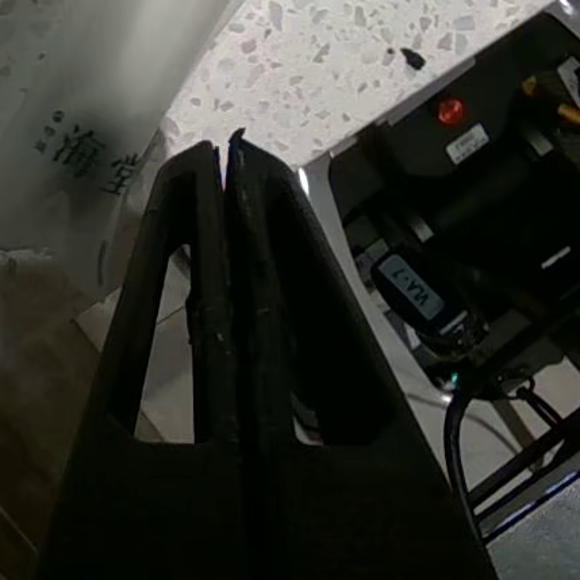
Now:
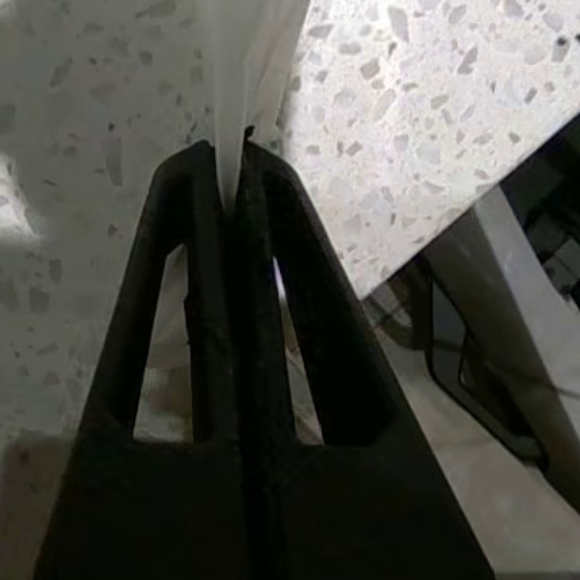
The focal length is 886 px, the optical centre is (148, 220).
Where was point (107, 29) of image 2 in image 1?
out of view
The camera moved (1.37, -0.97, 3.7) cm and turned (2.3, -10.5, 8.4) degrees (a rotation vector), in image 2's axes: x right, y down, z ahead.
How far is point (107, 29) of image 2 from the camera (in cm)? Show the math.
Same point in image 1: out of view, so can't triangulate
Depth by eye ≈ 14.4 cm
